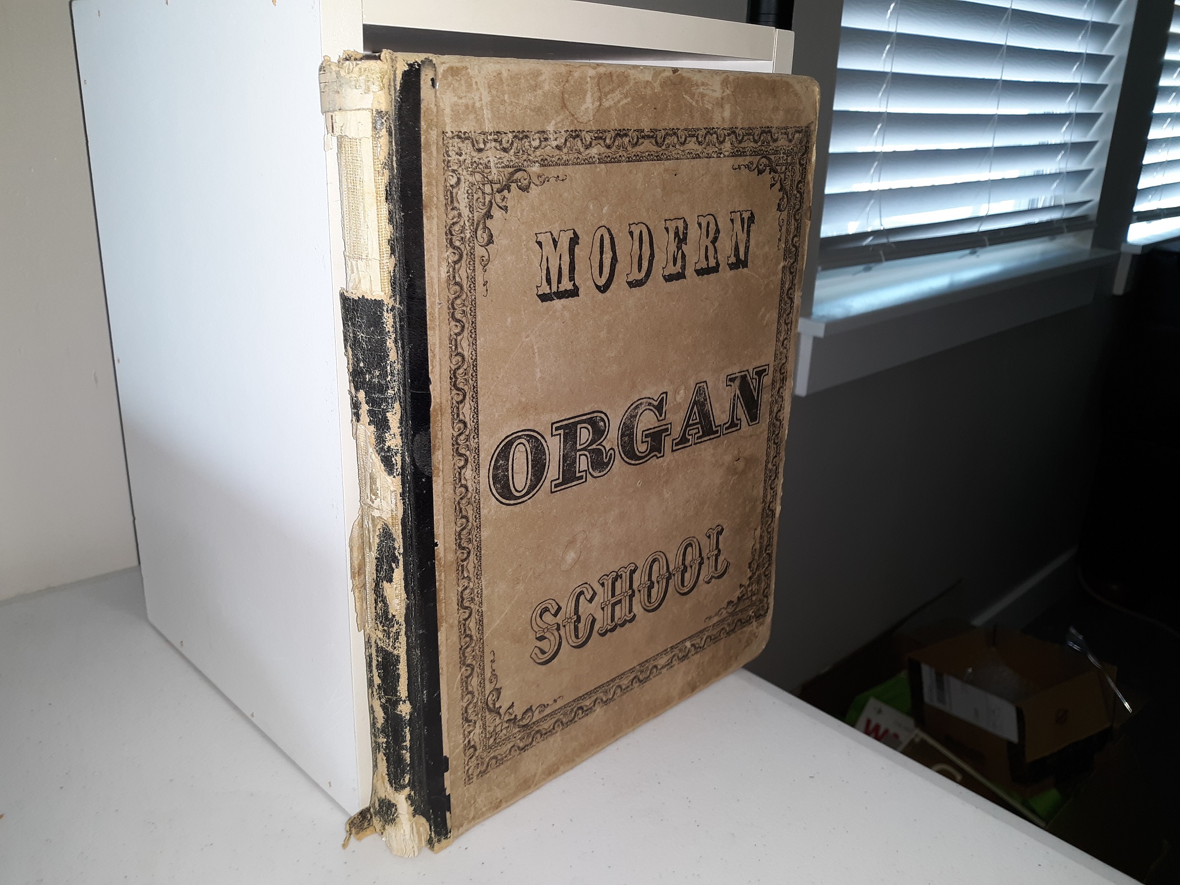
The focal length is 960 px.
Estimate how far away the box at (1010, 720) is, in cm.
139.0
